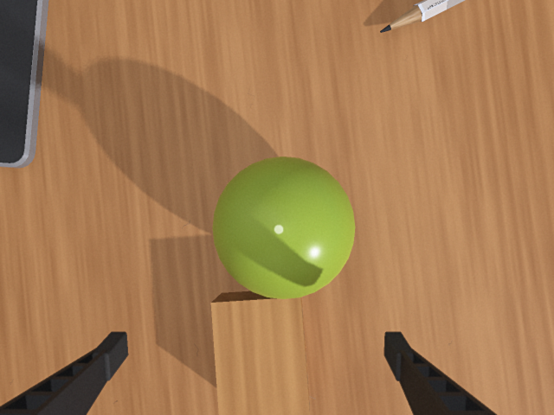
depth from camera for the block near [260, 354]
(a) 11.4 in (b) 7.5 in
b

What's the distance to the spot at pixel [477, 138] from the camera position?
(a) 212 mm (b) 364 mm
a

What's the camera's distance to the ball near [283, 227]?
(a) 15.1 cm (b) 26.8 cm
a

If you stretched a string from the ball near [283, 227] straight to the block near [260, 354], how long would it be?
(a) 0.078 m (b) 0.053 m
a

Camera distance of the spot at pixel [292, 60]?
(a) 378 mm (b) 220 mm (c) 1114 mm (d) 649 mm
b

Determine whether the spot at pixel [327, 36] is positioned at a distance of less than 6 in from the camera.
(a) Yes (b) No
b

